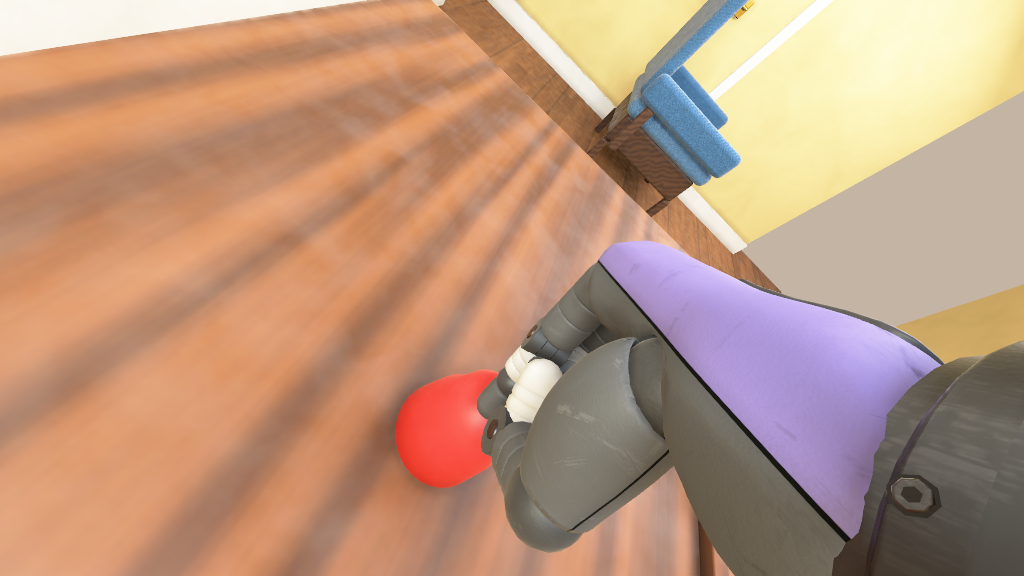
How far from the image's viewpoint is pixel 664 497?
0.306 meters

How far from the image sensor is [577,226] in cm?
43.3

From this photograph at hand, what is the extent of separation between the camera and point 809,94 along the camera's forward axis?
287.0 cm

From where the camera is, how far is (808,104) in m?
2.909

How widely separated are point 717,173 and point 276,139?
102.66 inches

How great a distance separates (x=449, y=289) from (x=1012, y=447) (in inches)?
10.21

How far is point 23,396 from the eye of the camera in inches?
5.35

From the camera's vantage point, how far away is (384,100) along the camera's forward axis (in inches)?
13.21

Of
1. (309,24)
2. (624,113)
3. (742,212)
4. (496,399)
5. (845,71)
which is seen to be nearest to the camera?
(496,399)

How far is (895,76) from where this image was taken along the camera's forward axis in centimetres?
266.7

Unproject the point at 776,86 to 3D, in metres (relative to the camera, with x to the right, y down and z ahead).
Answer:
(1.988, -1.514, 2.900)

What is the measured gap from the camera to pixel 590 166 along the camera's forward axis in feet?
1.760

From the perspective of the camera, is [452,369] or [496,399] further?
[452,369]

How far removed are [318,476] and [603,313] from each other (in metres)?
0.154

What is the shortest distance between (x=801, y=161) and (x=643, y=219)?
138.40 inches

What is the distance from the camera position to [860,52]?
264.5 centimetres

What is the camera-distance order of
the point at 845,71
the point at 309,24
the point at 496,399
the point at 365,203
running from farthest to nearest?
the point at 845,71, the point at 309,24, the point at 365,203, the point at 496,399

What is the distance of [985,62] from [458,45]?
390.2 cm

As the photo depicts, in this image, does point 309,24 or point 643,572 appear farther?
point 309,24

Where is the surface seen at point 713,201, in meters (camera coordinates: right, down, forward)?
(1.865, -0.800, 3.571)

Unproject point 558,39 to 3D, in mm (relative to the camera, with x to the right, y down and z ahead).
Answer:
(378, -2022, 3139)

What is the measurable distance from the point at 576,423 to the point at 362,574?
152 millimetres

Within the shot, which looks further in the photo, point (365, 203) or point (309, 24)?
point (309, 24)
